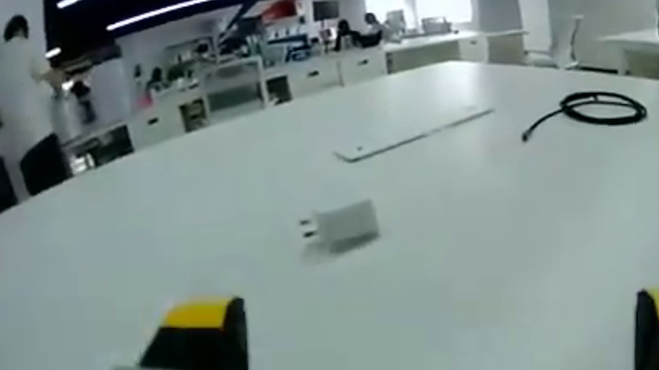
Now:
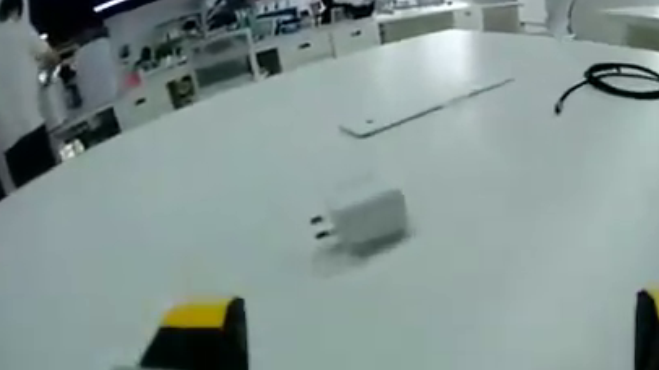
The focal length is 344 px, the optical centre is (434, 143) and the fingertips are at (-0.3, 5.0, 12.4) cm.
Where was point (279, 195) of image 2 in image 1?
[275, 211]
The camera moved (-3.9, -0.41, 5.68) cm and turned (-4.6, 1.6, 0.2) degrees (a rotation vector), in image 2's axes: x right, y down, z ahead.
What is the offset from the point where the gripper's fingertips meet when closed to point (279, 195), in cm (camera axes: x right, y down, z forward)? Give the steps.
Same point in image 1: (275, 211)
Lens distortion: too large to triangulate
Depth by eye ≈ 28.8 cm
Right of the camera ≈ -14.1 cm
Down from the camera ≈ 4.7 cm
Offset = (right, down, depth) − fingertips = (-14.1, 4.7, 28.8) − (-0.3, 5.0, 12.4) = (-13.8, -0.3, 16.4) cm
Between the fingers? no
